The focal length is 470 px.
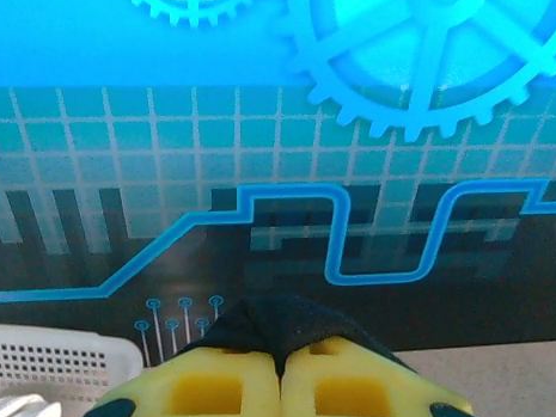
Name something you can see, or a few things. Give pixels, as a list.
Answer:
- white plastic mesh basket [0,366]

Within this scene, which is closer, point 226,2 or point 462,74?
point 226,2

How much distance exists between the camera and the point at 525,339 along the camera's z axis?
68.7cm

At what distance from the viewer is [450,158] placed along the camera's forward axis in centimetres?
47.0

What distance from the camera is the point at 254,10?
357 mm

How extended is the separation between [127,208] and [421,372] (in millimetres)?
448

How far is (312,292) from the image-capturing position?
0.57 meters

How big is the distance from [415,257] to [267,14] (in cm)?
33.4

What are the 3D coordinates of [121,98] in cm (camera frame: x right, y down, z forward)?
(-13.4, -9.4, 39.2)

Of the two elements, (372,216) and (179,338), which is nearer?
(372,216)

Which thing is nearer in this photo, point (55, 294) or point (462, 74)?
point (462, 74)

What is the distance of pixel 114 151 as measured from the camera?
423 mm

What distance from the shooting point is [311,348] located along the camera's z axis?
8.2 centimetres

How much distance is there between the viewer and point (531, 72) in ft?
1.37

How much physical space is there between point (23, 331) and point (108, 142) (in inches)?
10.67

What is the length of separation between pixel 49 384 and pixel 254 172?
0.36m

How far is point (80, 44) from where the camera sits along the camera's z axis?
14.13 inches

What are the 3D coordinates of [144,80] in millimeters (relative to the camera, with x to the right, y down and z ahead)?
(-113, -108, 384)
